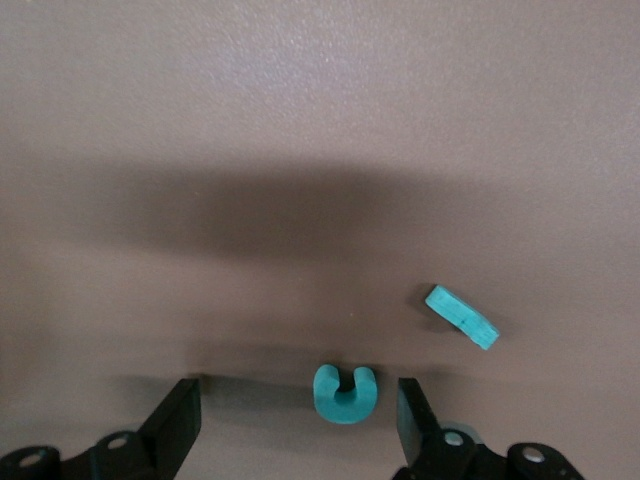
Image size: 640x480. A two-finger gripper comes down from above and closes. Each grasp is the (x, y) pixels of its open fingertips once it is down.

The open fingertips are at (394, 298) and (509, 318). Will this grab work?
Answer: No

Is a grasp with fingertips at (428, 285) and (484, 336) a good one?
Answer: No

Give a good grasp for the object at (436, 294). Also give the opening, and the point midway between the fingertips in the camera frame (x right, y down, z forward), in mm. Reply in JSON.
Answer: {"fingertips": [[429, 342], [486, 279]], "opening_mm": 32, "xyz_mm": [50, 25, 143]}

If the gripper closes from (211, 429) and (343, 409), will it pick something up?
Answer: No

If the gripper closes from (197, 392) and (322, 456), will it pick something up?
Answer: No

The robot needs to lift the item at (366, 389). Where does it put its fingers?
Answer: [[285, 387], [399, 393]]

